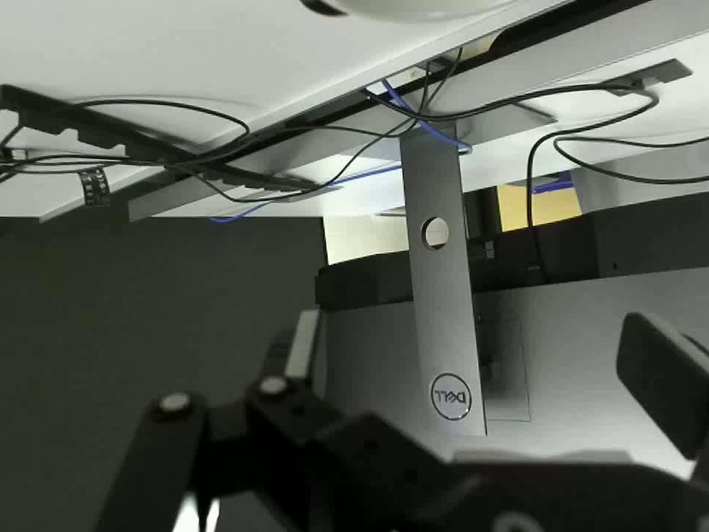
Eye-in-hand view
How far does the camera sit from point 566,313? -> About 64.0 cm
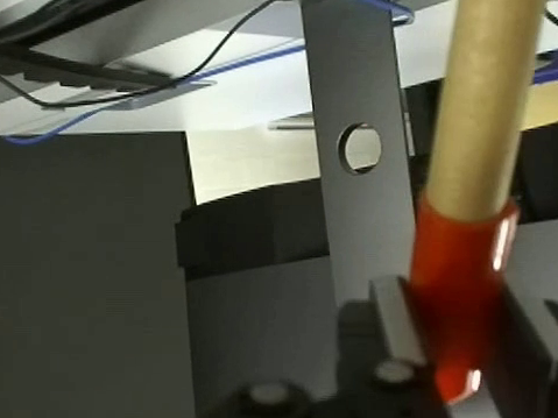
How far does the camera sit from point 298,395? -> About 12.1 cm
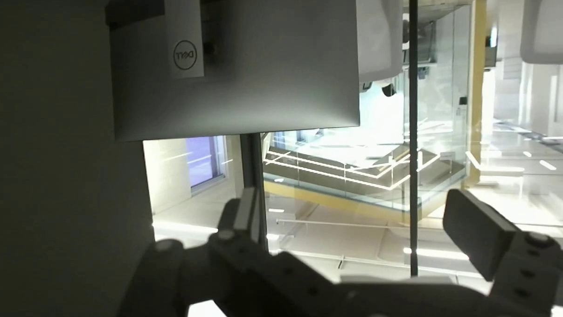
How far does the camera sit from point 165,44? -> About 77.7 cm
